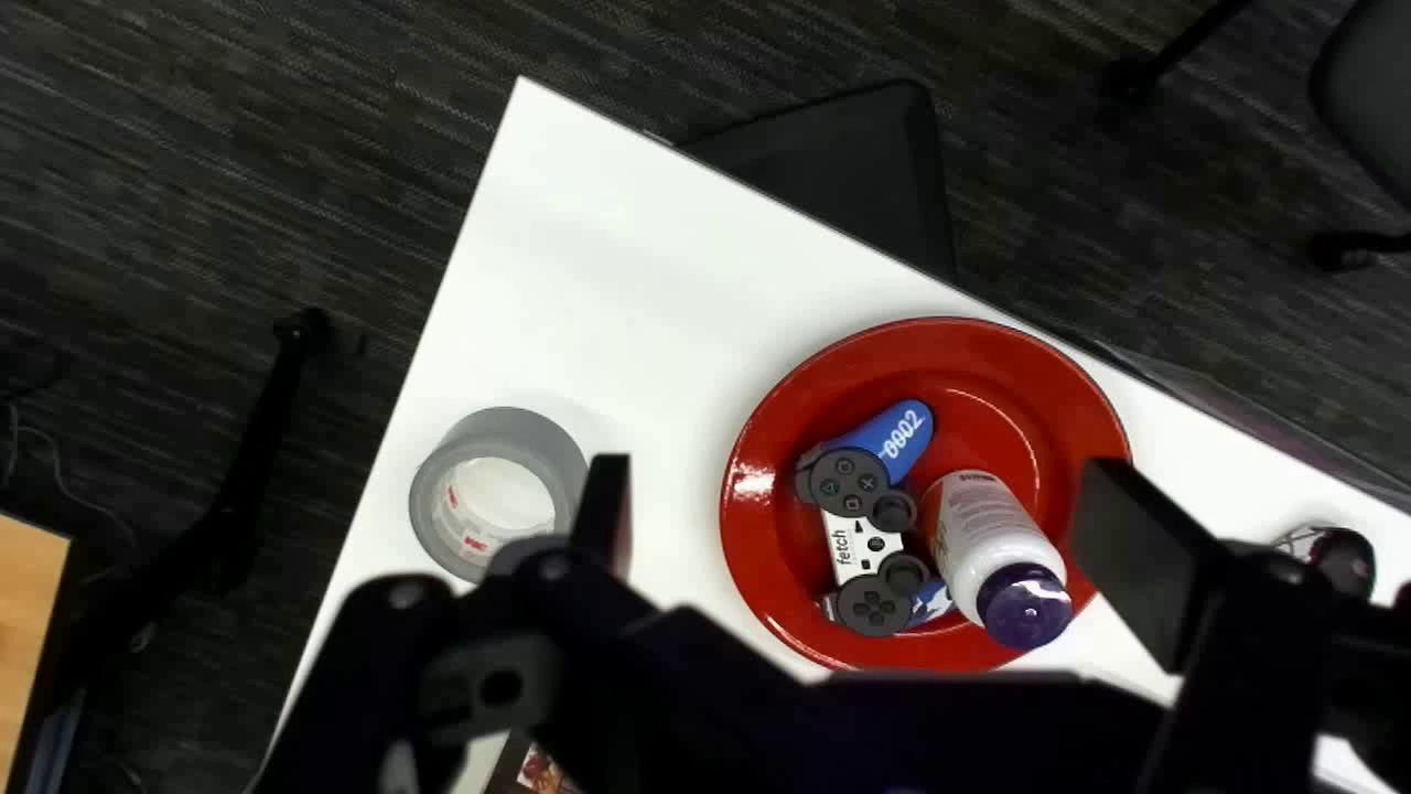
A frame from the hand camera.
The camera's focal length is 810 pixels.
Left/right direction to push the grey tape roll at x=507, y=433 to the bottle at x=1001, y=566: right.
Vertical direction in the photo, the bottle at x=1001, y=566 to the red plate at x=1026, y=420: up.
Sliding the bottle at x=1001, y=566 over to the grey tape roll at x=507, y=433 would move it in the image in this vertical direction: up.
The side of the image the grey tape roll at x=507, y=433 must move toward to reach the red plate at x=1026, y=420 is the right.
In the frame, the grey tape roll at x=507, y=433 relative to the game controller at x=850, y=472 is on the left.
